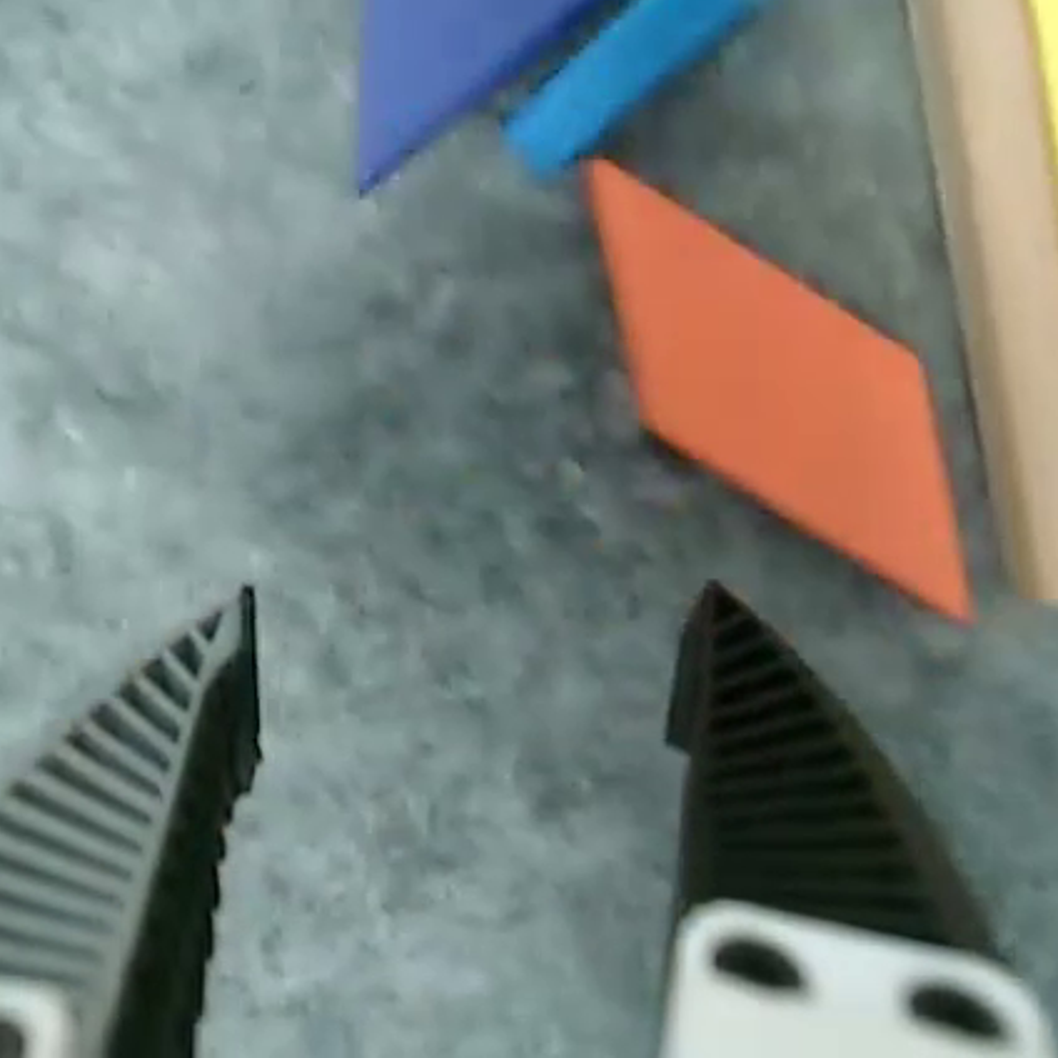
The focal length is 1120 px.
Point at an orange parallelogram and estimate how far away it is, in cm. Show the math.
Pixel: (757, 373)
Endpoints: (725, 478), (834, 304)
Apparent size = sqrt((834 - 725)^2 + (478 - 304)^2) = 205 px
Physical size: about 2.6 cm
Depth = focal length * physical size / apparent size = 1120 * 2.6 / 205 = 14.2 cm
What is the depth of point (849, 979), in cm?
7.3
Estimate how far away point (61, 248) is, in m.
0.153
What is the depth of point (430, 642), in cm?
15.5
